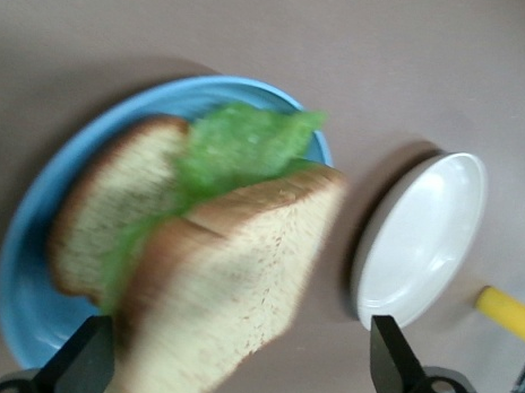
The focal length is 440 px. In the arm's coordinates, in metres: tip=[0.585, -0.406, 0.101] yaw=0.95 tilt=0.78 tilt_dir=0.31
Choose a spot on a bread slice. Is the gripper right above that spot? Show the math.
Bread slice: pixel (127, 183)
Where the gripper would land: (221, 302)
Offset right in the picture ≈ -0.005 m
Offset up in the picture ≈ 0.023 m
Picture right, in the arm's axes = (cos(yaw), sin(yaw)) = (cos(0.95), sin(0.95)) = (0.582, 0.813)
Picture up, in the arm's axes = (-sin(yaw), cos(yaw)) = (-0.813, 0.582)
Move = offset right * picture right + offset up * picture up = -0.005 * (0.582, 0.813) + 0.023 * (-0.813, 0.582) = (-0.022, 0.009) m
Goal = tip + move = (0.585, -0.406) + (-0.022, 0.009) = (0.563, -0.397) m
Length of the move = sqrt((-0.022)^2 + 0.009^2) = 0.024 m
Lined up (within 0.02 m)? 0.024 >= 0.02, so no
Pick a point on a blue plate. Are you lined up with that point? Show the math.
Blue plate: pixel (39, 317)
Where the gripper would land: (221, 302)
Offset right in the picture ≈ -0.060 m
Offset up in the picture ≈ -0.037 m
Picture right, in the arm's axes = (cos(yaw), sin(yaw)) = (cos(0.95), sin(0.95)) = (0.582, 0.813)
Picture up, in the arm's axes = (-sin(yaw), cos(yaw)) = (-0.813, 0.582)
Move = offset right * picture right + offset up * picture up = -0.060 * (0.582, 0.813) + (-0.037) * (-0.813, 0.582) = (-0.005, -0.070) m
Goal = tip + move = (0.585, -0.406) + (-0.005, -0.070) = (0.580, -0.476) m
Length of the move = sqrt((-0.005)^2 + (-0.070)^2) = 0.070 m
Lined up (within 0.02 m)? 0.070 >= 0.02, so no
